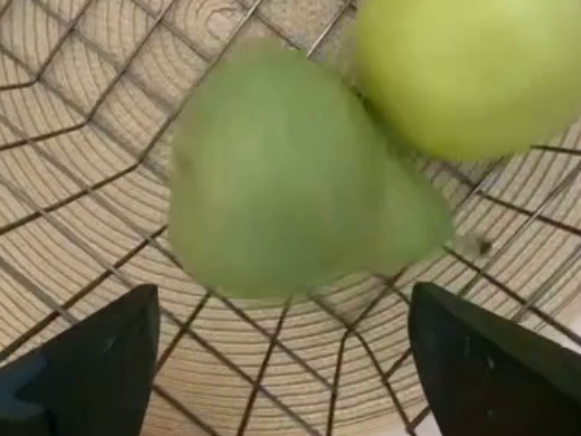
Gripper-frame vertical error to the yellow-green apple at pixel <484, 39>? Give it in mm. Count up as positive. 54
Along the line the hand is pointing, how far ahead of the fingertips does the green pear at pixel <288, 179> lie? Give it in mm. 25
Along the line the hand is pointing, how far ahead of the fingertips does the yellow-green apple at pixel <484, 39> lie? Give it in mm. 34
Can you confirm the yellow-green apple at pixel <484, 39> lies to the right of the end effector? Yes
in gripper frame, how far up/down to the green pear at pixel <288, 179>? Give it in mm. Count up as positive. 21
